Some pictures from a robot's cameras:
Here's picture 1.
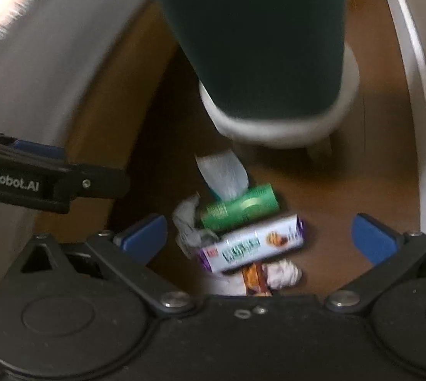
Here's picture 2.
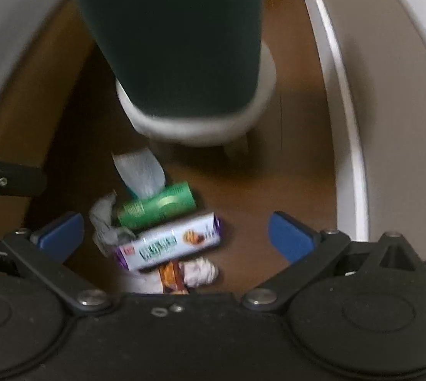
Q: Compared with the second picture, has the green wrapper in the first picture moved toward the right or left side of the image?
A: right
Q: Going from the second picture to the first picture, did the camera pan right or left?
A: left
